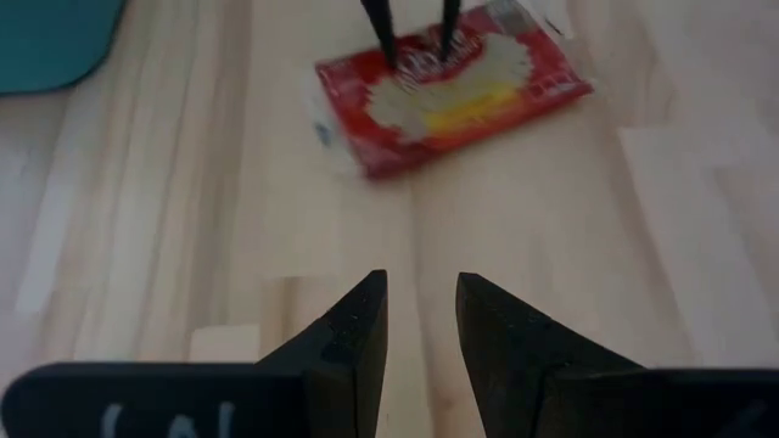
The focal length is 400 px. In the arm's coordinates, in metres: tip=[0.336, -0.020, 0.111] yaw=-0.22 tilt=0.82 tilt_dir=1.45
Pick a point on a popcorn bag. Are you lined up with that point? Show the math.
Popcorn bag: pixel (404, 114)
Going straight down, the gripper lands at: (434, 352)
Error right in the image: about -0.012 m
Error up in the image: about 0.145 m
Image right, in the arm's axes = (cos(yaw), sin(yaw)) = (cos(-0.22), sin(-0.22)) = (0.976, -0.218)
Image up, in the arm's axes = (-sin(yaw), cos(yaw)) = (0.218, 0.976)
Move = error right * image right + error up * image up = -0.012 * (0.976, -0.218) + 0.145 * (0.218, 0.976) = (0.020, 0.144) m
New position = tip + move = (0.336, -0.020) + (0.020, 0.144) = (0.356, 0.124) m
Length of the move = sqrt(0.020^2 + 0.144^2) = 0.145 m
Lined up (within 0.02 m)? 0.145 >= 0.02, so no
